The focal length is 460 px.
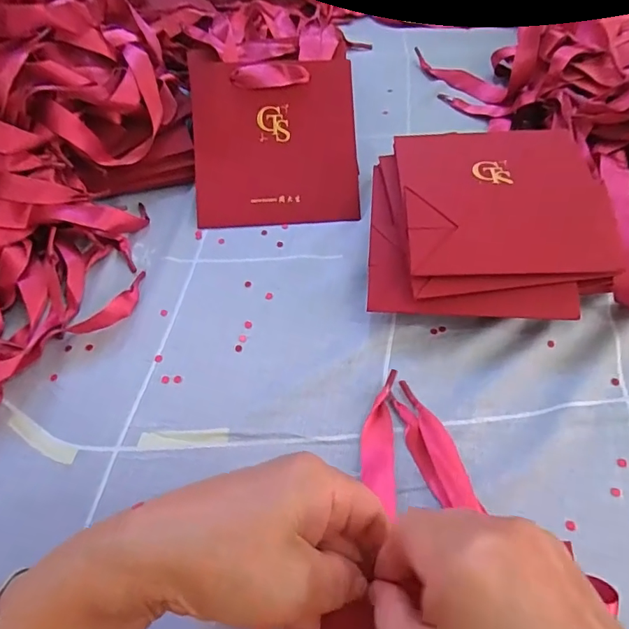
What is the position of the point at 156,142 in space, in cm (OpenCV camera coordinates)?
(-14.2, -15.4, 41.5)

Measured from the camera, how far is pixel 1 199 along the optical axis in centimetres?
34.8

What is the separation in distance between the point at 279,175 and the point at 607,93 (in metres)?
0.294

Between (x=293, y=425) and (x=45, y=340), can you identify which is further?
(x=45, y=340)

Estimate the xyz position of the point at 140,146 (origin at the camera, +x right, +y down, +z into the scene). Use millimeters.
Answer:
(-155, -150, 412)

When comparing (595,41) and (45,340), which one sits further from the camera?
(595,41)

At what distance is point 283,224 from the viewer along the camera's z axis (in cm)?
40.2

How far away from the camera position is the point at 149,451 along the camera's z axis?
295 mm

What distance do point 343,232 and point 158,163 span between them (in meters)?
0.181

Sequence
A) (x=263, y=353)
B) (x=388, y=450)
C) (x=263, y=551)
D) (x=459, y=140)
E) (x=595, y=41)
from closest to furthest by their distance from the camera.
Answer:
(x=263, y=551), (x=388, y=450), (x=263, y=353), (x=459, y=140), (x=595, y=41)

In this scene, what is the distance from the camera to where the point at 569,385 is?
12.09 inches

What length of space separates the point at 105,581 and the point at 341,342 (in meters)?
0.202

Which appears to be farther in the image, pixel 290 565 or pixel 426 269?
pixel 426 269

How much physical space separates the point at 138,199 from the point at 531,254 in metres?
0.330

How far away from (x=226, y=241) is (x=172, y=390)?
0.450ft

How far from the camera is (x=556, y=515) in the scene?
26.6 centimetres

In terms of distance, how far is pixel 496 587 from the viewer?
149 millimetres

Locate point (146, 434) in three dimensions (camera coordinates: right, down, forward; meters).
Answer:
(-0.109, 0.078, 0.300)

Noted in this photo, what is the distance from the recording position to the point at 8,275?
1.130 feet

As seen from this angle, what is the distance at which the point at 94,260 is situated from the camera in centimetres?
37.6

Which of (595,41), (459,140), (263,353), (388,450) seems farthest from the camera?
(595,41)

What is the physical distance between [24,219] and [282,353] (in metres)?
0.229

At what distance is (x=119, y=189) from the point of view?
0.402 m
